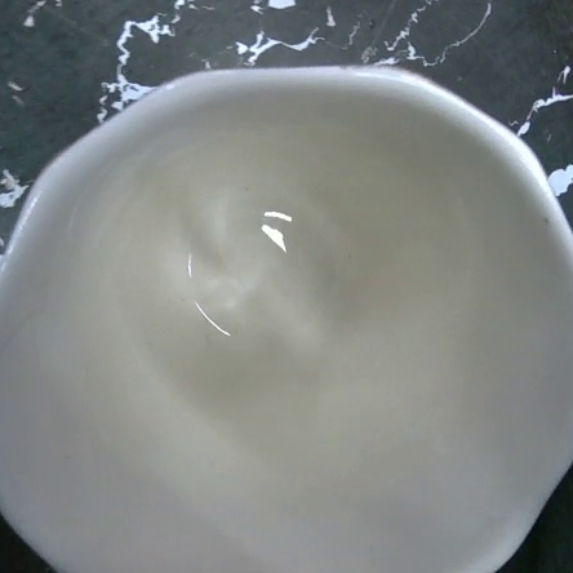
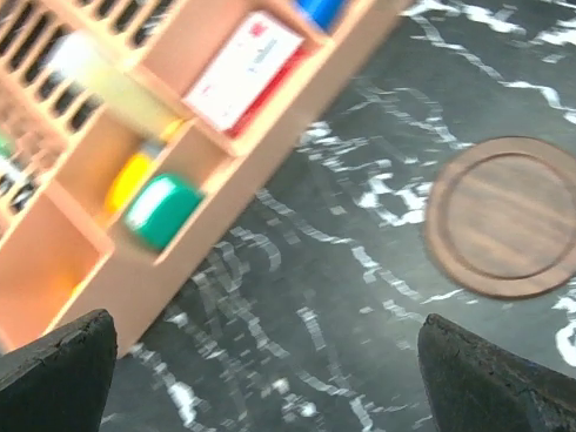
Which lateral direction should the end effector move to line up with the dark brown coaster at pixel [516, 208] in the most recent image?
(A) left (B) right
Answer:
(B) right
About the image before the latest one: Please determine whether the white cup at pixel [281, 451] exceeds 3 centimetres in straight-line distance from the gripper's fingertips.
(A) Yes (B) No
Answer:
(A) Yes
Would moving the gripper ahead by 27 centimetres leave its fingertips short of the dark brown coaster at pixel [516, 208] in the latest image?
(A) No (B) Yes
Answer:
(A) No
